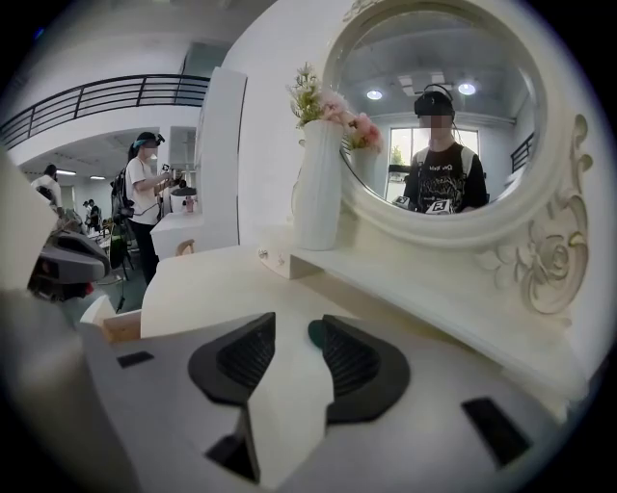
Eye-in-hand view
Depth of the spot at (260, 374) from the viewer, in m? It's roughly 0.071 meters from the lens.
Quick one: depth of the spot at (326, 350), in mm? The spot at (326, 350) sits about 90 millimeters away.
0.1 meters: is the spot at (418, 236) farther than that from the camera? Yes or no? yes
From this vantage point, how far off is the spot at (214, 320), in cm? 20.3 centimeters from the camera.
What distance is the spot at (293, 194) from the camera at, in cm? I'd say 43.3 centimeters.
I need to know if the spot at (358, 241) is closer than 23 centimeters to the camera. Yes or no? no
